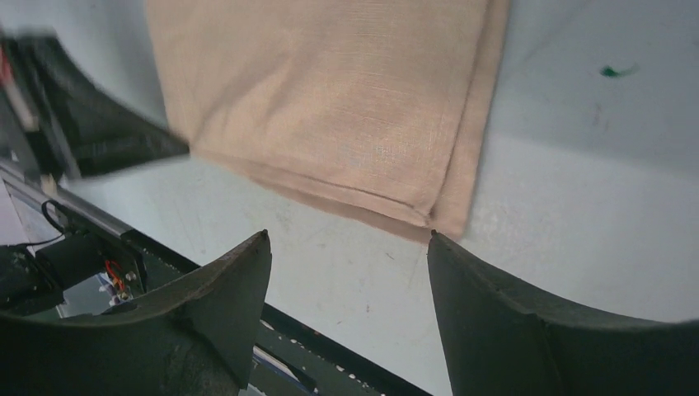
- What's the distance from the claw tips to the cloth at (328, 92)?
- approximately 10.7 centimetres
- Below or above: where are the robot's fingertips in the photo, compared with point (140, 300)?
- above
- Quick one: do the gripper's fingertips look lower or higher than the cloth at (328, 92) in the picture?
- lower
